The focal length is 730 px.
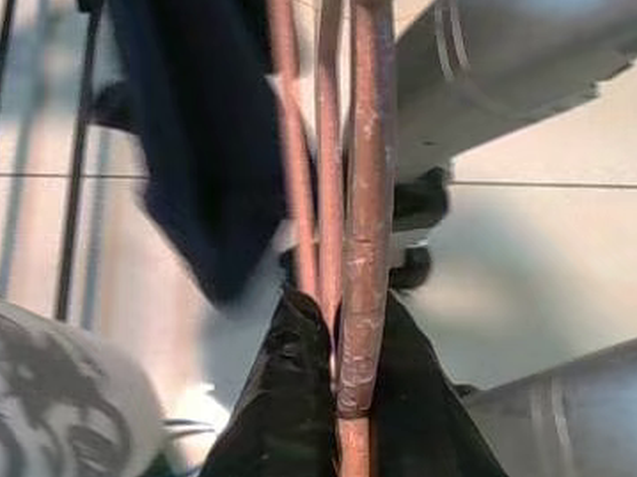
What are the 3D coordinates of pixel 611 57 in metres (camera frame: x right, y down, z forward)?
(0.142, -0.088, 0.364)

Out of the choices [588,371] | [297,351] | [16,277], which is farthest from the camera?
[16,277]

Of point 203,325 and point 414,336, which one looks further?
point 203,325

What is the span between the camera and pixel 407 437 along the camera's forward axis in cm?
7.0

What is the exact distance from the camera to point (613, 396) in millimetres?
363

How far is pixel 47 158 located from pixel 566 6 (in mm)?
740

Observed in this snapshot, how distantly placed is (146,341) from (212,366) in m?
0.085

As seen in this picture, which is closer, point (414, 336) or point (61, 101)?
point (414, 336)

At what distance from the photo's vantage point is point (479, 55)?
0.395m

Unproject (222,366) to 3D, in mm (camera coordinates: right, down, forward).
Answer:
(-117, 154, 854)

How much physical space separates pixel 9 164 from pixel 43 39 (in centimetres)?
20.3

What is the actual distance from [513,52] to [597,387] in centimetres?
17.6

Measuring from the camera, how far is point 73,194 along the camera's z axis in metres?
0.896

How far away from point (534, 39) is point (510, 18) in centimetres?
1.7

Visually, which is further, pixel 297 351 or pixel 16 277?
pixel 16 277

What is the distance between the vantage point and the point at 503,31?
37.9cm

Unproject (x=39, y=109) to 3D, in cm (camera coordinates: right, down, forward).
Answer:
(-38.1, -17.7, 94.4)

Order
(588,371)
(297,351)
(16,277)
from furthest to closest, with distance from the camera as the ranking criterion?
(16,277) → (588,371) → (297,351)

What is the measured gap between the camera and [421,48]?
0.432 meters

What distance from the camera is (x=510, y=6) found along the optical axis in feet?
1.220

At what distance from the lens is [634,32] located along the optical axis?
34.7cm

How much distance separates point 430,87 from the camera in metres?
0.432
